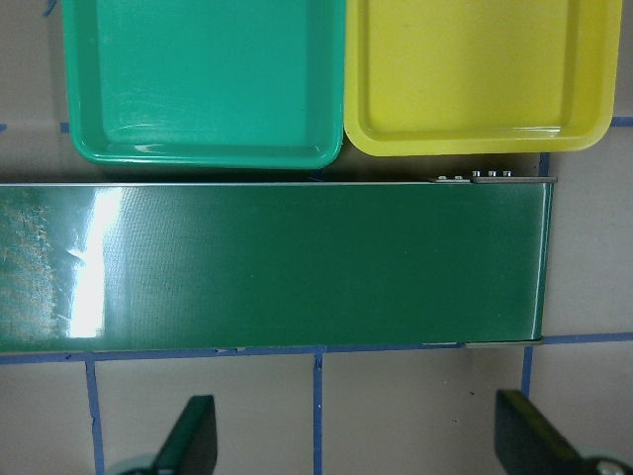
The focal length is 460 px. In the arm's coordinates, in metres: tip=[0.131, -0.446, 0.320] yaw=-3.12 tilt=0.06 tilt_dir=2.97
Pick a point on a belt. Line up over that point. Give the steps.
Belt: pixel (272, 261)
Going straight down, the gripper lands at: (317, 268)
Gap right in the picture ~ -0.040 m
Gap up in the picture ~ 0.008 m
Picture right, in the arm's axes = (cos(yaw), sin(yaw)) = (cos(-3.12), sin(-3.12)) = (-1.000, -0.022)
Picture up, in the arm's axes = (-sin(yaw), cos(yaw)) = (0.022, -1.000)
Move = gap right * picture right + gap up * picture up = -0.040 * (-1.000, -0.022) + 0.008 * (0.022, -1.000) = (0.040, -0.007) m
Goal = tip + move = (0.131, -0.446) + (0.040, -0.007) = (0.171, -0.453) m
Length of the move = sqrt(0.040**2 + (-0.007)**2) = 0.041 m
Lined up to begin with (within 0.02 m)? 0.041 >= 0.02, so no
